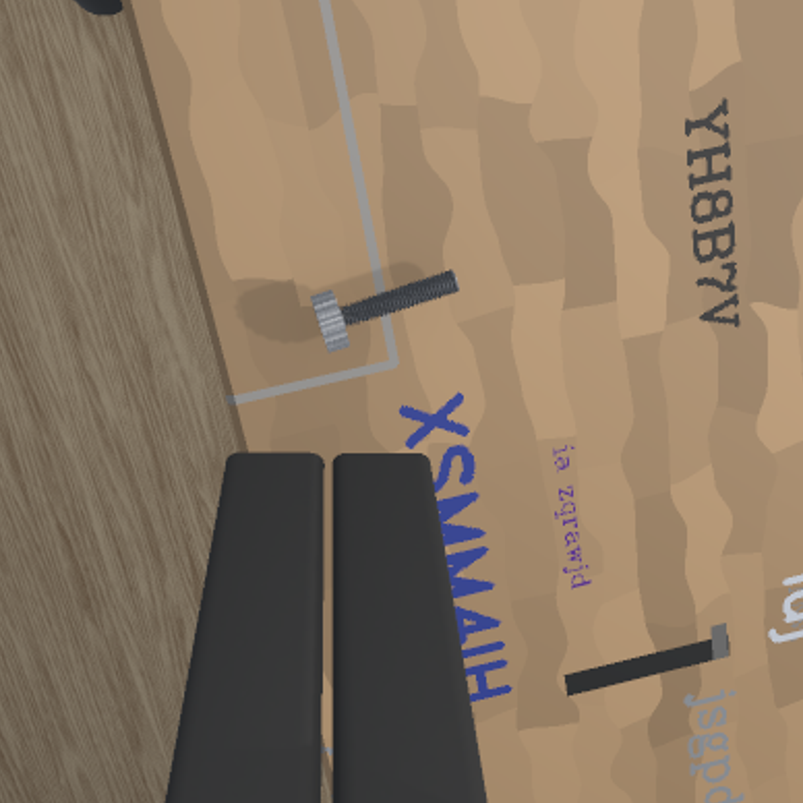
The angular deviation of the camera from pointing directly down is 20°.
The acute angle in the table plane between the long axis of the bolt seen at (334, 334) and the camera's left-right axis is 16°.
